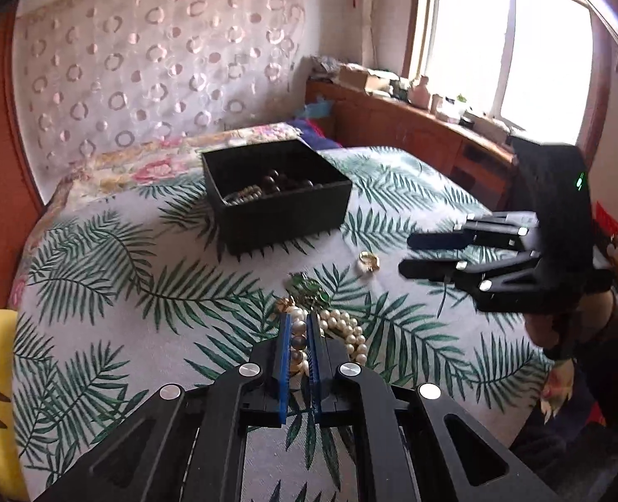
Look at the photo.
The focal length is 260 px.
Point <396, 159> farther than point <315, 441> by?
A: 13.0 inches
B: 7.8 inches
A
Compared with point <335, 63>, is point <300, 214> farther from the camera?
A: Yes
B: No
B
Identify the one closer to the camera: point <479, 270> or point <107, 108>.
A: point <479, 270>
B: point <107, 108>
A
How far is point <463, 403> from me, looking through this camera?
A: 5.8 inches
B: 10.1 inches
A
